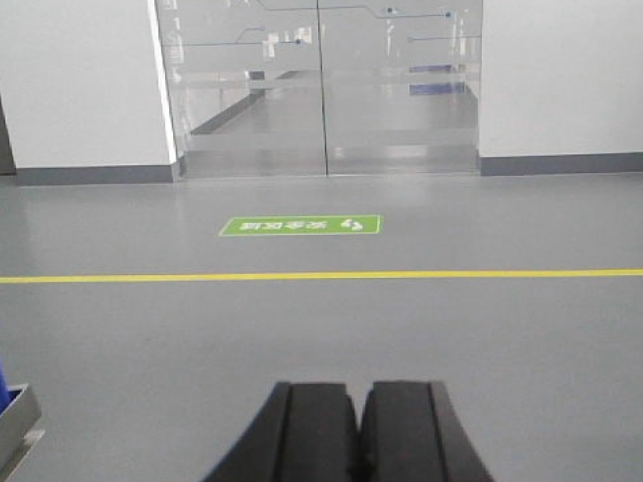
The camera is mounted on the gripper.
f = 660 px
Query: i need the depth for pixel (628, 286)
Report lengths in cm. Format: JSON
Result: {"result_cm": 226.5}
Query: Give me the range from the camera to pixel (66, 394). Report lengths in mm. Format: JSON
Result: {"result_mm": 1853}
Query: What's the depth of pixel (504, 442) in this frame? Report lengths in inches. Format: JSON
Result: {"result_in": 60.4}
